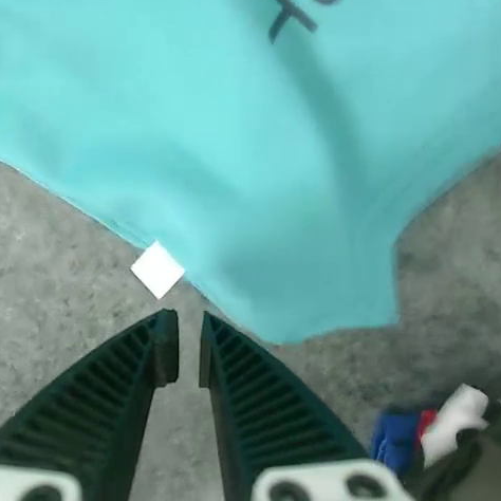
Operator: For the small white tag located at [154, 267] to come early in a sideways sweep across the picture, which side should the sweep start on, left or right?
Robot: left
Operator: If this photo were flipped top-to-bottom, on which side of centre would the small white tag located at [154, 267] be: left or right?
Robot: left
